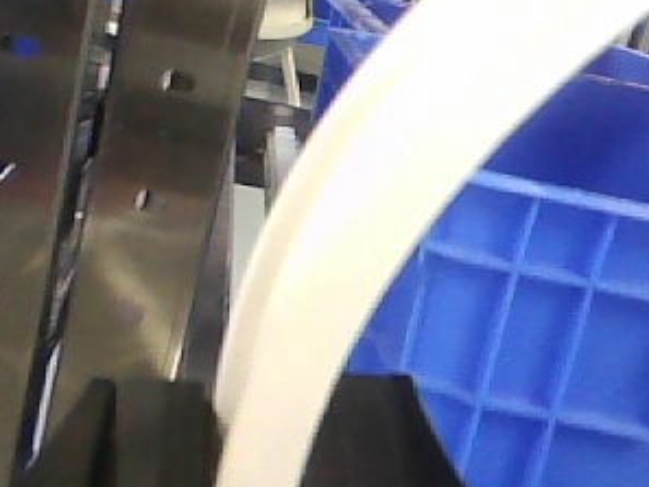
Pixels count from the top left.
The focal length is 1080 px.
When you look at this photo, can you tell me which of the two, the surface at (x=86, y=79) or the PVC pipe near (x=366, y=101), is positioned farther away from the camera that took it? The surface at (x=86, y=79) lies farther out.
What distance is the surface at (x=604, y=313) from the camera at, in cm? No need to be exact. Looks like 37 cm.
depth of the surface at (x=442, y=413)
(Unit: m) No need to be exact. Close to 0.39 m.
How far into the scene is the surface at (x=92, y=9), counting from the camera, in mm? I'd say 349 mm.
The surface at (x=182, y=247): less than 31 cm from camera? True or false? False.
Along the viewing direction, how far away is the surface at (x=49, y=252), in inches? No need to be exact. Roughly 15 in from the viewpoint.
